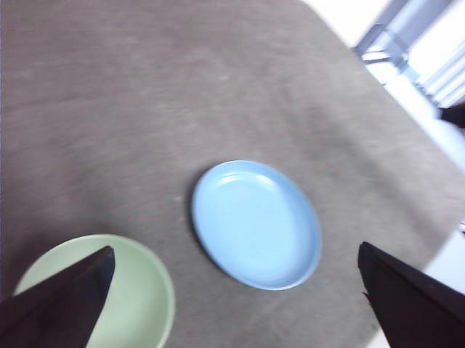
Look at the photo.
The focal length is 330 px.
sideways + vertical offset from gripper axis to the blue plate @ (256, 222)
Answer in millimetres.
right: 26 millimetres; down: 169 millimetres

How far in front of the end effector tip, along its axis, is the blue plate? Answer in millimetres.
330 millimetres

